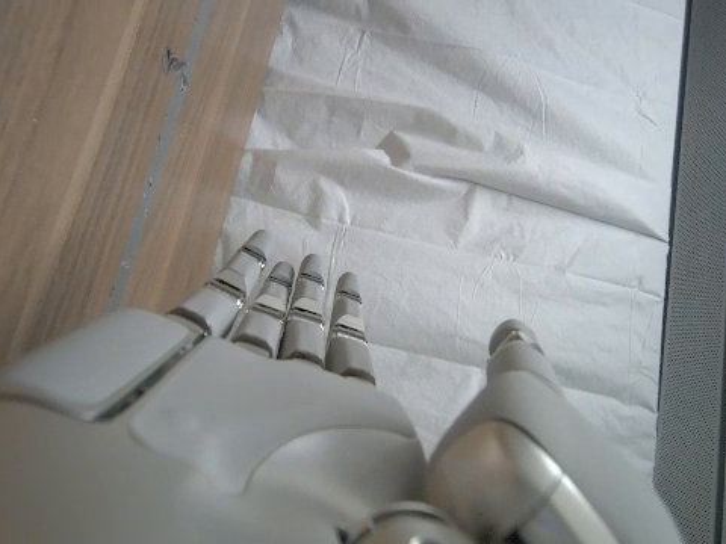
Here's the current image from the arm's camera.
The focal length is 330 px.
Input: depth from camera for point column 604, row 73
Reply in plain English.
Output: The camera is 73.9 centimetres from point column 604, row 73.
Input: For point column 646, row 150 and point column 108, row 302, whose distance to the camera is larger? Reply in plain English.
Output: Point column 646, row 150 lies farther out.
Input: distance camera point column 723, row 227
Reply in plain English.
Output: The camera is 122.3 centimetres from point column 723, row 227.
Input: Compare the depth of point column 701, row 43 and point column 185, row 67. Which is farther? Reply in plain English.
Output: The more distant is point column 701, row 43.
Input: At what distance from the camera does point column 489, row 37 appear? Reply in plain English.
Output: It's roughly 68.1 centimetres from the lens.
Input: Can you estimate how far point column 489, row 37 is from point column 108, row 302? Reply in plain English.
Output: Looks like 76.6 centimetres.
